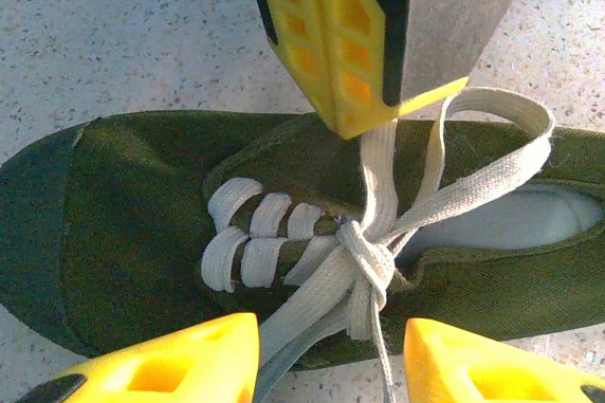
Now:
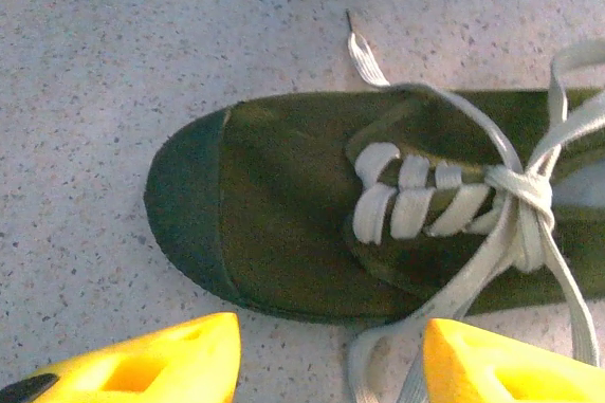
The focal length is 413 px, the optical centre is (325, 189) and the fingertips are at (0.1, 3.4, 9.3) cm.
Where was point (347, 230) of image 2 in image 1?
[198, 273]
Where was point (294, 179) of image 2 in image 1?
[147, 213]
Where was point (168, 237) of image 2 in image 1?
[0, 278]
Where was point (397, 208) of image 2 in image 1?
[245, 259]
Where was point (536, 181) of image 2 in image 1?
[382, 255]
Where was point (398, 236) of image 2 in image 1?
[250, 285]
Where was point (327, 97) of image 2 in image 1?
[194, 118]
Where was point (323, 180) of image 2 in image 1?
[175, 216]
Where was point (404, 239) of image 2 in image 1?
[258, 288]
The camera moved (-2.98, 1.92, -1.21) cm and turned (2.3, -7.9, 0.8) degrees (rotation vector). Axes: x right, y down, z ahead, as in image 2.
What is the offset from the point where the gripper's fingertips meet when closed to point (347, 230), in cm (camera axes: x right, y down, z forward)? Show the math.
Same point in image 1: (198, 273)
Lens distortion: small
Corrected for the turn = (198, 273) rotated by (-2.3, 7.9, -0.8) degrees = (259, 289)
Shift in x = 259 - 347 = -88 px
Pixels from centre = 259 - 325 = -66 px
Depth = (focal length * move right - pixels from centre * move ahead) / shift = (413 * (-2.98) - (-66) * (-1.21)) / (-88) = (-1230.74 - 79.86) / (-88) = -1310.6 / (-88) = 14.9 cm
Right of the camera = (x - centre x) * depth / focal length = (347 - 325) * 14.9 / 413 = 0.8 cm
Down from the camera = (y - centre y) * depth / focal length = (230 - 189) * 14.9 / 413 = 1.5 cm
Offset = (right, down, depth) - fingertips = (0.8, 1.5, 14.9) - (0.1, 3.4, 9.3) = (0.7, -1.9, 5.6) cm
Between the fingers? no
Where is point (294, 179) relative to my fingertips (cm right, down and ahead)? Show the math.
Same point in image 1: (147, 213)
Lens distortion: small
Corrected for the turn = (147, 213) rotated by (-2.3, 7.9, -0.8) degrees = (211, 230)
Shift in x = 211 - 294 = -83 px
Pixels from centre = 211 - 325 = -114 px
Depth = (focal length * move right - pixels from centre * move ahead) / shift = (413 * (-2.98) - (-114) * (-1.21)) / (-83) = (-1230.74 - 137.94) / (-83) = -1368.68 / (-83) = 16.5 cm
Right of the camera = (x - centre x) * depth / focal length = (294 - 325) * 16.5 / 413 = -1.2 cm
Down from the camera = (y - centre y) * depth / focal length = (179 - 189) * 16.5 / 413 = -0.4 cm
Offset = (right, down, depth) - fingertips = (-1.2, -0.4, 16.5) - (0.1, 3.4, 9.3) = (-1.3, -3.8, 7.2) cm
Between the fingers? no
